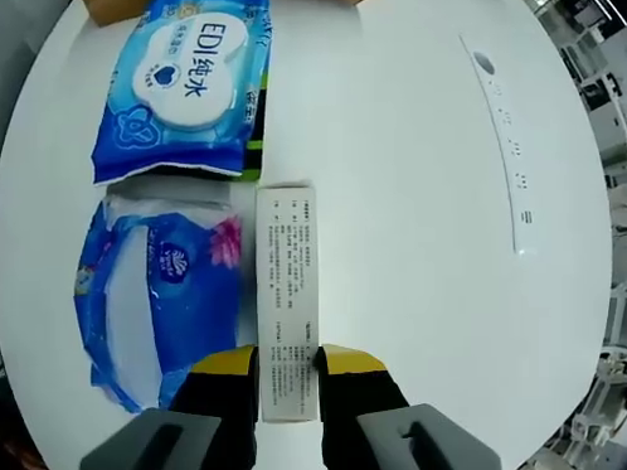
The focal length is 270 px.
A vertical line starts at the photo's centre and slides sideways. To reach a side edge without ever crossing the blue wipes pack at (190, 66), which way should it slide, right or left?
right
If the blue wipes pack were pushed to the right in the image, would it end up nearer the photo's centre?
yes
